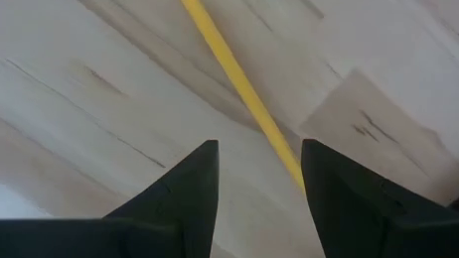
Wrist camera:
What three-part shift, in the hand's frame, reaches the yellow pencil at [228, 71] in mm? Use signs: + is left and up and forward.
Answer:
(11, 9, 64)
